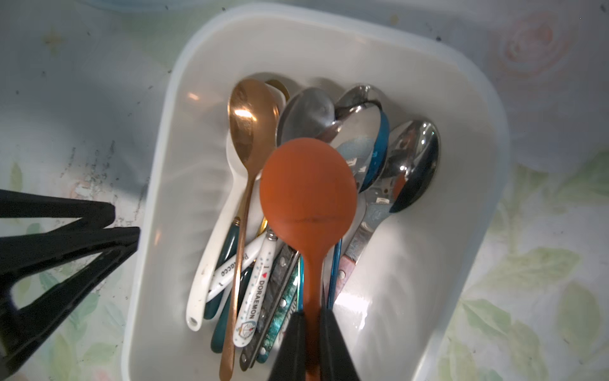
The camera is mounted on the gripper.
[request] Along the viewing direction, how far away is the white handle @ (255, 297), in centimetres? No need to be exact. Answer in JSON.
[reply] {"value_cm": 16}
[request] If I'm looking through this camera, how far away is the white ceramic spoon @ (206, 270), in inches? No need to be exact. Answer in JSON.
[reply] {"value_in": 6}
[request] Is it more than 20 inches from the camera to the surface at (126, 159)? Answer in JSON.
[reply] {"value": false}
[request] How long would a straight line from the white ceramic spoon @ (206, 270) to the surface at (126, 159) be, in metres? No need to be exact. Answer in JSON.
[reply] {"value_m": 0.13}
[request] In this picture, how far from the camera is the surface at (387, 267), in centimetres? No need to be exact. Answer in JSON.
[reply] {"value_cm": 17}
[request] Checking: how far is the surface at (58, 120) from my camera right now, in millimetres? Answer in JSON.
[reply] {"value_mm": 207}
